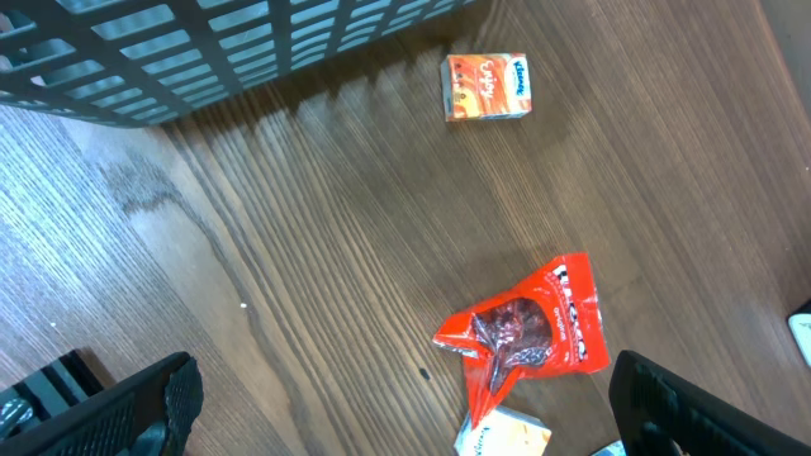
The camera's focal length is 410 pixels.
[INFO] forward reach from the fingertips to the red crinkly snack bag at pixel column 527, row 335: 0.199 metres
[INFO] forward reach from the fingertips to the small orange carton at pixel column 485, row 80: 0.300 metres
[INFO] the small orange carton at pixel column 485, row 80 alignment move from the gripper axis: Right: 0.069 metres, up: 0.032 metres
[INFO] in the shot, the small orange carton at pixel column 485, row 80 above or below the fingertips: Above
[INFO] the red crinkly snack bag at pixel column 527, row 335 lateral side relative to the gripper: Right
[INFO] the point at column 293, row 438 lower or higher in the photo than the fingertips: Lower
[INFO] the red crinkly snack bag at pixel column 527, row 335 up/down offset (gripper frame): Down: 0.158 metres
